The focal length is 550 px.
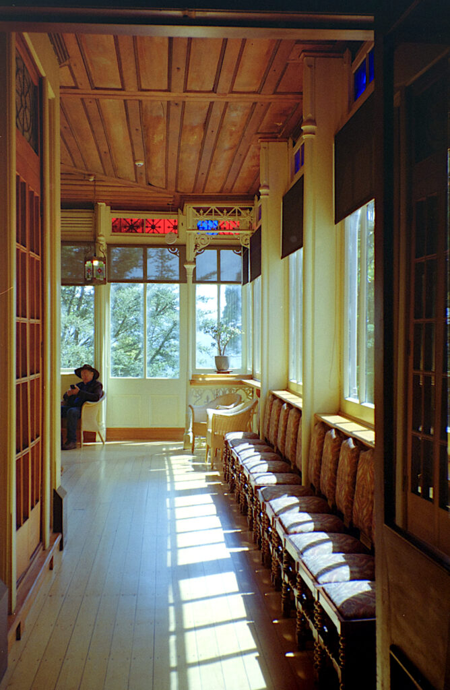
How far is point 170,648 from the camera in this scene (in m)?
2.82

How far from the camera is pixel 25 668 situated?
2635mm

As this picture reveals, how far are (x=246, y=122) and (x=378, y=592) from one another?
5.01 metres

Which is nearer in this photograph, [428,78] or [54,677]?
[428,78]

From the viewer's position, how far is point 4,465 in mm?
2779

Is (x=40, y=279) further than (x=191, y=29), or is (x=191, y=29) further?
(x=40, y=279)

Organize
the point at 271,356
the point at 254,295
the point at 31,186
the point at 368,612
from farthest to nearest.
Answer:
the point at 254,295, the point at 271,356, the point at 31,186, the point at 368,612

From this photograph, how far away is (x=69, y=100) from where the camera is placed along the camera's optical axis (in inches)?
200

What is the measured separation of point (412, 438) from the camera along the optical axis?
1.59m

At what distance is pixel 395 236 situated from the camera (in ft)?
5.41

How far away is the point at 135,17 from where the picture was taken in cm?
169

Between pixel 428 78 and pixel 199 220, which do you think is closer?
pixel 428 78

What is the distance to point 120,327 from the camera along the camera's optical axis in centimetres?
929

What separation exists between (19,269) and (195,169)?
4.49 m

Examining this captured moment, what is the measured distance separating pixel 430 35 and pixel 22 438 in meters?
2.91

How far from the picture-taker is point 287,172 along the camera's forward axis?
618 cm

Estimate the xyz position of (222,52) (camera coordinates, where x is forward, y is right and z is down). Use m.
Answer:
(4.14, -0.02, -2.18)

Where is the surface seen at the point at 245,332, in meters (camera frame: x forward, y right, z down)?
(9.12, 0.34, -0.21)

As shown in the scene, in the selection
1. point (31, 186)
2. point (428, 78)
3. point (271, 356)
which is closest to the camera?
point (428, 78)

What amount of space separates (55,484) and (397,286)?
11.4 feet

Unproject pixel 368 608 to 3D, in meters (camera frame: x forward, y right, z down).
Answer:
(2.19, 0.57, 1.04)

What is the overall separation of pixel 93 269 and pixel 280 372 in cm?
321

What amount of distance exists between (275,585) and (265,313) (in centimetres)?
331
